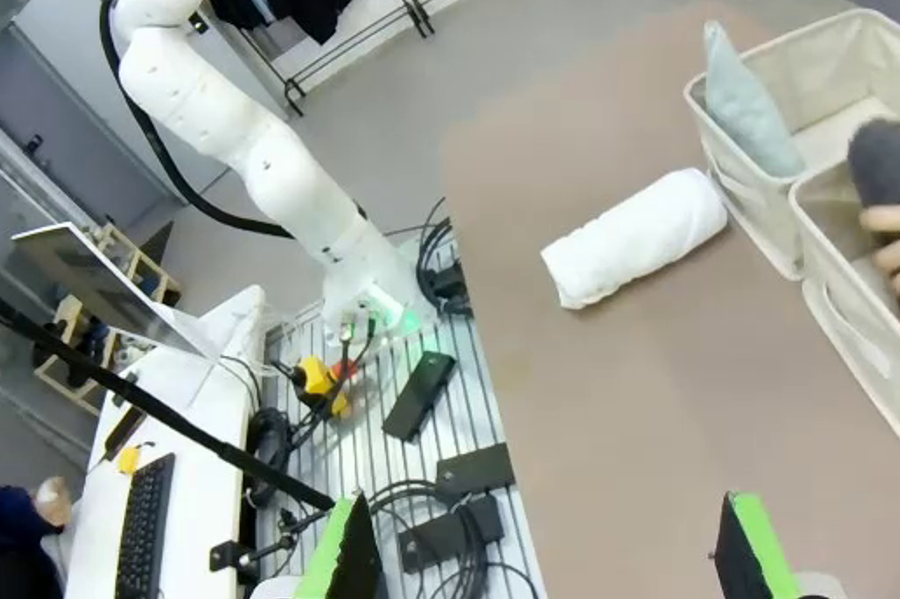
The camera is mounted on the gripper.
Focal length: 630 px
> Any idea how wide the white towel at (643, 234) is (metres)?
0.085 metres
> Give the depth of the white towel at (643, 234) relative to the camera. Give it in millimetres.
679 millimetres
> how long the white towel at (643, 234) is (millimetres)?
207 millimetres
